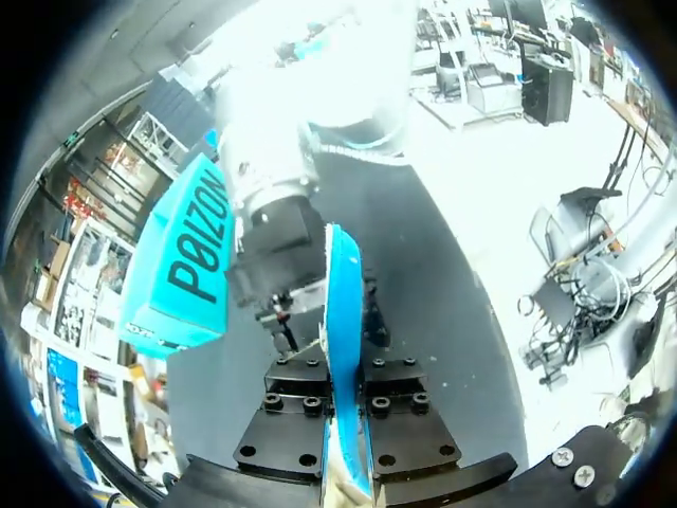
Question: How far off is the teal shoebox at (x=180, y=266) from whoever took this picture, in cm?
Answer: 29.2 centimeters

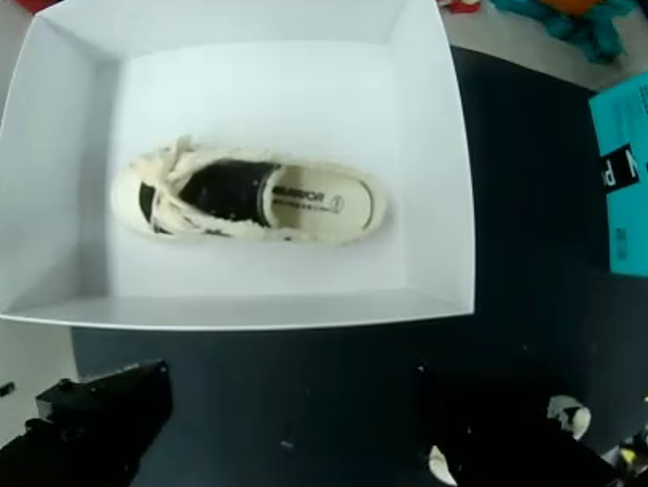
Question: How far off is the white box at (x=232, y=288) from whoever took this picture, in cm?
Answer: 33.5 centimeters

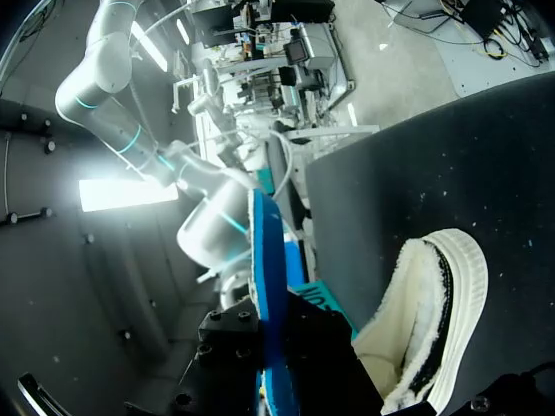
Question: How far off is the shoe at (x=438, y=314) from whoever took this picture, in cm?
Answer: 9.4 centimeters

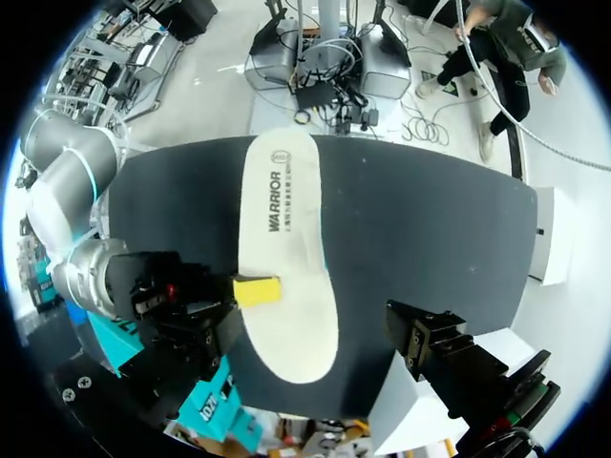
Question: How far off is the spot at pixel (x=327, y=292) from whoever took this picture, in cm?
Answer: 16.3 centimeters

